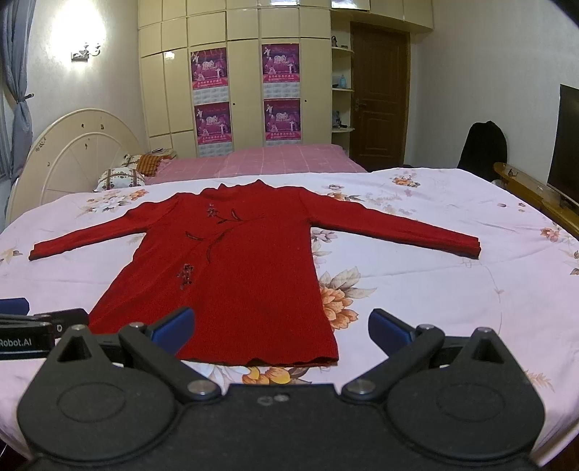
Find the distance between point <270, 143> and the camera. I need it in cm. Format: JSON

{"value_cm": 284.9}

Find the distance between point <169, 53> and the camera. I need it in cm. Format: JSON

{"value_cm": 211.7}

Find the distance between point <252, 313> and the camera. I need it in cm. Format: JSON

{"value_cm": 34.6}

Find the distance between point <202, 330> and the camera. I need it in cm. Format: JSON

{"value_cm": 32.0}

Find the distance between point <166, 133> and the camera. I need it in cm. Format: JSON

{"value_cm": 263.1}

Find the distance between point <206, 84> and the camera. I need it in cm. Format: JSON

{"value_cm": 239.4}

